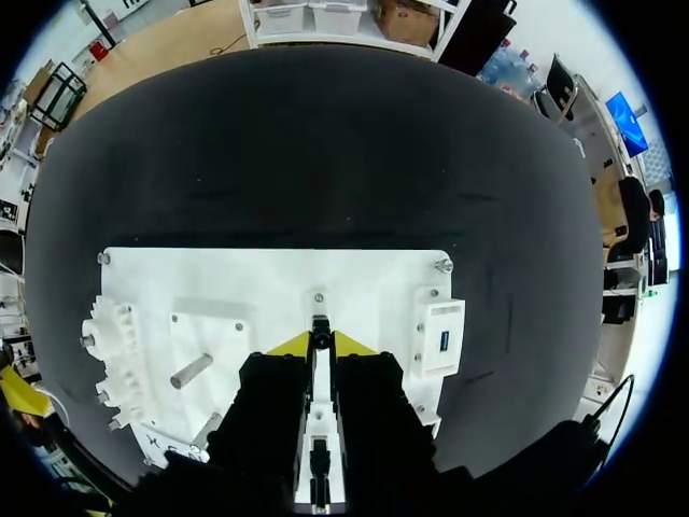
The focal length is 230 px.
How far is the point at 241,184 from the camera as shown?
0.148 meters

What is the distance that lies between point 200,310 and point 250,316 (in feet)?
0.120

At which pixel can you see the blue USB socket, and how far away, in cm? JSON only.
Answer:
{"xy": [443, 340], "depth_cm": 11.9}

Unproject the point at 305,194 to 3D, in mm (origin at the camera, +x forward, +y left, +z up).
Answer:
(150, 18, 39)

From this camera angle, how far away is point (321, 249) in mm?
147

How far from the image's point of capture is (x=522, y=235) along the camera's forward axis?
6.33 inches

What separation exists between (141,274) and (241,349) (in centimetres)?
10.1

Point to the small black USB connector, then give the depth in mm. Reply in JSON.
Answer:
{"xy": [321, 336], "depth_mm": 105}

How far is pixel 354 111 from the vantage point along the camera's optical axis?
160 mm

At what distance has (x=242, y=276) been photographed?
5.41 inches

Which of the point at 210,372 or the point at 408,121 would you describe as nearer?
the point at 210,372

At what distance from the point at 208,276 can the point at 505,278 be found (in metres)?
0.233

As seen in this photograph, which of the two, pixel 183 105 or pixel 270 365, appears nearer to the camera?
pixel 270 365

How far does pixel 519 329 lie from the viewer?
0.496 feet

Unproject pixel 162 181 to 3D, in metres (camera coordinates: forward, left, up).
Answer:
(0.144, 0.140, 0.058)

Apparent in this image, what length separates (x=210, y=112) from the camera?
0.501 ft

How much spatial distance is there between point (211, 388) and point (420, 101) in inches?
11.50

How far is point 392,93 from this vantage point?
0.543 ft
